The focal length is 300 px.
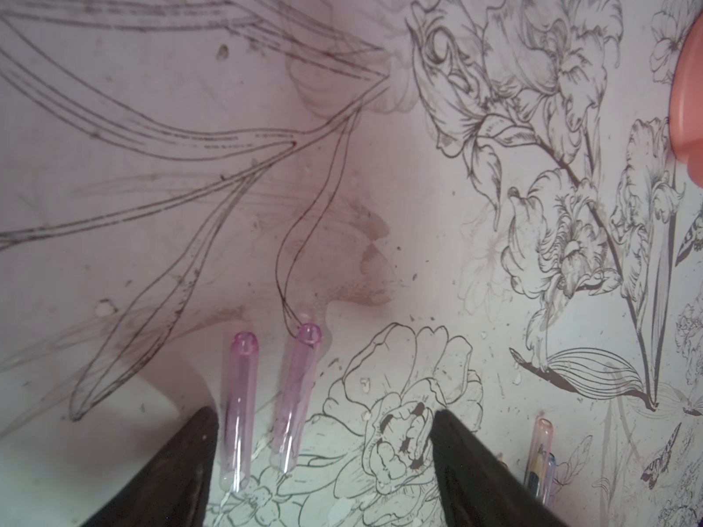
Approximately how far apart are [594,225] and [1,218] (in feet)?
0.862

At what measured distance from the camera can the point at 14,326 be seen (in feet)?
0.212

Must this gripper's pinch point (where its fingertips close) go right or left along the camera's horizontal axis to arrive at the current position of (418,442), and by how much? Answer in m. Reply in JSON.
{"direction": "right", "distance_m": 0.040}

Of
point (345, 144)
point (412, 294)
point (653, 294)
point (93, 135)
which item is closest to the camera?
point (93, 135)

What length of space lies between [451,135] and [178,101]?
0.099 meters

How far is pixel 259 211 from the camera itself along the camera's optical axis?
0.089m

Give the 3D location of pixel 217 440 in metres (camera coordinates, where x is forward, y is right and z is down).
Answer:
(0.096, -0.045, 0.055)

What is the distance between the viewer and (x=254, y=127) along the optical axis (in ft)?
0.275

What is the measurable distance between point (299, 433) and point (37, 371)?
82 millimetres

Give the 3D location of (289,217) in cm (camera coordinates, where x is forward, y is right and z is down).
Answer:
(9.4, -2.1, -1.4)

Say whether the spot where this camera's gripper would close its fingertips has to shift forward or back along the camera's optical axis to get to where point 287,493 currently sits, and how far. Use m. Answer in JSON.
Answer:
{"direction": "forward", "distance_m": 0.019}

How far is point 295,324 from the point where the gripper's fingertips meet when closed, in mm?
32

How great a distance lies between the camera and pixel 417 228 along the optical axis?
0.402ft

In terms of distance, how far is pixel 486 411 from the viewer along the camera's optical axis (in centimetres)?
17.3

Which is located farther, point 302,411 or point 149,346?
point 302,411

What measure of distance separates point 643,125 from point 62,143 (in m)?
0.289

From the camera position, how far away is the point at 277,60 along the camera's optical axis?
0.084m

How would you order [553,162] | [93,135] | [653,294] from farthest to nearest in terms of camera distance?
[653,294], [553,162], [93,135]

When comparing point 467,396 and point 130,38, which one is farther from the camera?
point 467,396

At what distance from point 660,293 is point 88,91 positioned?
37.8 centimetres

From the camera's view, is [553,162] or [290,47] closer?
[290,47]

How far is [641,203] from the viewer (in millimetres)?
219

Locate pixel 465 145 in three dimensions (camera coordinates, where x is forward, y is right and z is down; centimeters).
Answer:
(12.7, 4.6, -4.6)

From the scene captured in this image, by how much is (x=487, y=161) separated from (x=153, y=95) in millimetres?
128

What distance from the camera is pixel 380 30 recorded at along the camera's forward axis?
98mm

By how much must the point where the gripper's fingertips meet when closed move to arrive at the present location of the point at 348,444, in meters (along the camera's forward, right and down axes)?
(0.030, 0.006, 0.022)

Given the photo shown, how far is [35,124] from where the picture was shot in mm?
60
